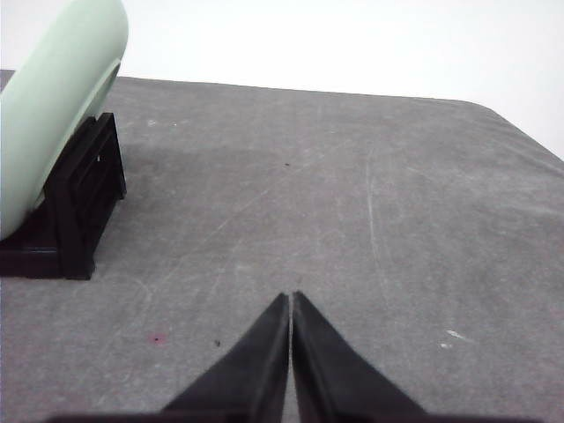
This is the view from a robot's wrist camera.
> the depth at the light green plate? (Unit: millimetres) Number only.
204
